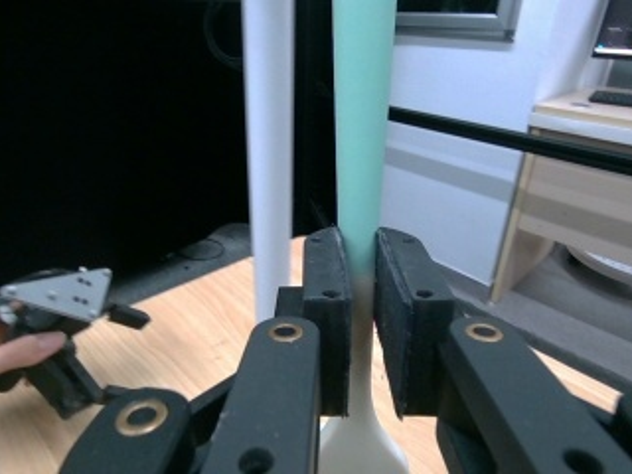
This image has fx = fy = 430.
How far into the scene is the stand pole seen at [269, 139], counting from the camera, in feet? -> 0.6
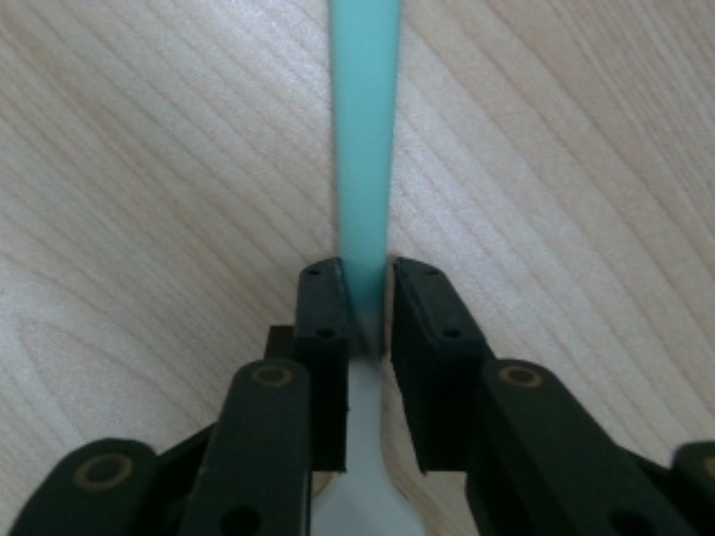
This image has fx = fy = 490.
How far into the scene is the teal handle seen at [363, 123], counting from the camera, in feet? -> 0.3
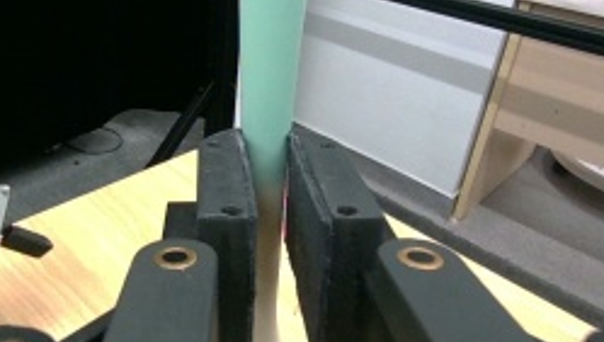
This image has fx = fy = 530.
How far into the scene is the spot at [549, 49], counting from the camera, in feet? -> 4.5
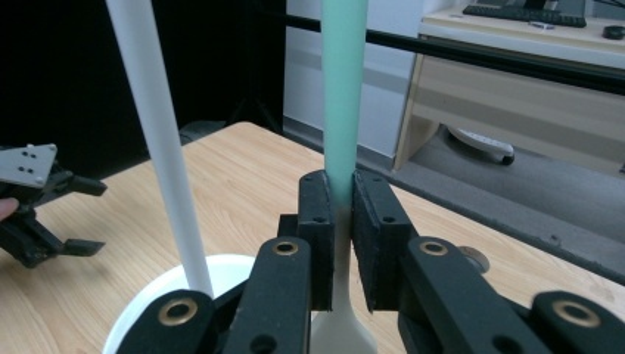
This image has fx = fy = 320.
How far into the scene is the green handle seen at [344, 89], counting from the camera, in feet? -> 0.3
